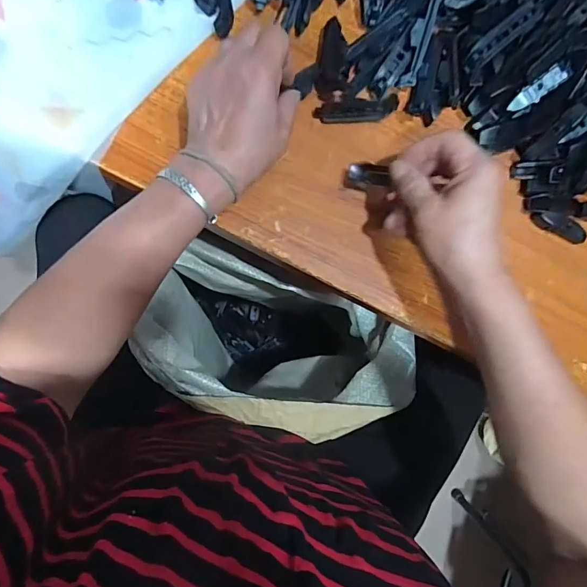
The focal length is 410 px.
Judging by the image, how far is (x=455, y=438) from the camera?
50.8 centimetres

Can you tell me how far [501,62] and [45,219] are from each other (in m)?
0.519

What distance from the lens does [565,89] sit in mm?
407

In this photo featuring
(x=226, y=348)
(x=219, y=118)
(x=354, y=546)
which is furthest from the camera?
(x=226, y=348)

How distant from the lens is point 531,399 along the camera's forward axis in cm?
29.5

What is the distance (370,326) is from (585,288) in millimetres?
233

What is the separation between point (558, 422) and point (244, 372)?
664 millimetres

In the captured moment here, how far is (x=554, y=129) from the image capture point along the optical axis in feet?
1.341

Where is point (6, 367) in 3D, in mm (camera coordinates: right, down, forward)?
(-182, 48, 246)

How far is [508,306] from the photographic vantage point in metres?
0.304

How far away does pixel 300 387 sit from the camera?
607 mm

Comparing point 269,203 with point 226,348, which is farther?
point 226,348

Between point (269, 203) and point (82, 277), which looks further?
point (269, 203)

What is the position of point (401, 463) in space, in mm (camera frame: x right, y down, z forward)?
(132, 214, 490)

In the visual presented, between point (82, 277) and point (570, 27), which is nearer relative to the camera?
point (82, 277)

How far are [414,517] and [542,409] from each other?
27.6 centimetres

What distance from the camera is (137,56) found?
0.394m

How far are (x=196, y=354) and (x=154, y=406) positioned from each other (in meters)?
0.129

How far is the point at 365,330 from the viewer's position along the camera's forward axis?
56.3cm

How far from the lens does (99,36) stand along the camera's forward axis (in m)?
0.391

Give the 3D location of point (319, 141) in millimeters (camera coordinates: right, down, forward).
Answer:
(23, -136, 411)

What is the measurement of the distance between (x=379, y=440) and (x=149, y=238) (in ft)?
1.172

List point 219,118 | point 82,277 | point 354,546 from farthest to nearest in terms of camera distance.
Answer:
point 219,118 > point 82,277 > point 354,546
